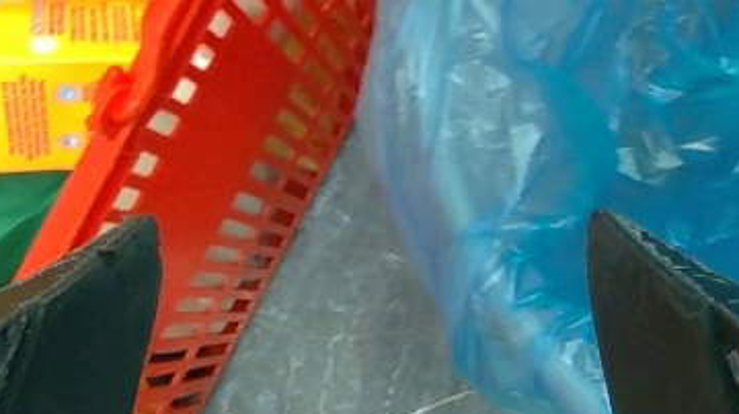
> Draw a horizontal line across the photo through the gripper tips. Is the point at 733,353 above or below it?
In the photo, the point at 733,353 is below the gripper tips.
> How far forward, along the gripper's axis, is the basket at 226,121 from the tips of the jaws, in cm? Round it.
That'd be 16 cm.
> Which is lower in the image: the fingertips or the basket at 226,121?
The fingertips are lower in the image.
